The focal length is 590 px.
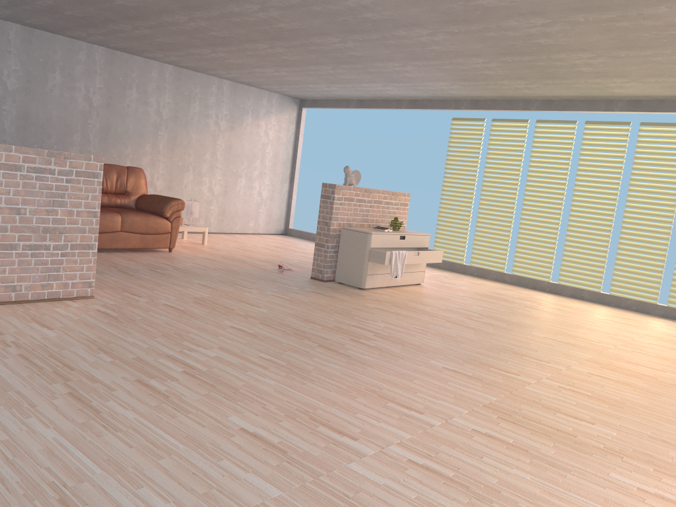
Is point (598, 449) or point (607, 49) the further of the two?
point (607, 49)

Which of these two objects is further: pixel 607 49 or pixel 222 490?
pixel 607 49

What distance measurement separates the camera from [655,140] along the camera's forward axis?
683cm

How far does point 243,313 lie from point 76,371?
170 cm

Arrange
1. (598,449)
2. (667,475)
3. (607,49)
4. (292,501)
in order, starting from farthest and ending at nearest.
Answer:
1. (607,49)
2. (598,449)
3. (667,475)
4. (292,501)

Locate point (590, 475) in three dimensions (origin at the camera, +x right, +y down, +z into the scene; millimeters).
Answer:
(1054, 927, 2443)

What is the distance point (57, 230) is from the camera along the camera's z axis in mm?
4093

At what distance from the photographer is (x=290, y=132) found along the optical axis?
10.5 m

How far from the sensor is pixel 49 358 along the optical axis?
3.03 meters

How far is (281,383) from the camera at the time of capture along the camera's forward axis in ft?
10.1

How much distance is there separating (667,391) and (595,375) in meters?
0.43

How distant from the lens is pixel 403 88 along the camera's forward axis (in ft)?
26.6

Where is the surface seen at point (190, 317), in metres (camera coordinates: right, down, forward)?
(-1.05, 0.46, 4.19)

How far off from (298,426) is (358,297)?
317 cm

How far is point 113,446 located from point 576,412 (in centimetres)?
237

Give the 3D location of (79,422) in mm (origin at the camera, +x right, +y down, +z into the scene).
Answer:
(-1040, 678, 2355)

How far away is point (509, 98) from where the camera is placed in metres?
7.85

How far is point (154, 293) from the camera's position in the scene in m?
4.79

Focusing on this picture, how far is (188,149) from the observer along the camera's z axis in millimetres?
9004

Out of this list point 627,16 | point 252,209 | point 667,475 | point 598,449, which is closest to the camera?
point 667,475

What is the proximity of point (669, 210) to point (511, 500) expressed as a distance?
5.75 m

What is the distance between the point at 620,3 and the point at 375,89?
4833 mm

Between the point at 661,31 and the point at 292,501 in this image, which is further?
the point at 661,31
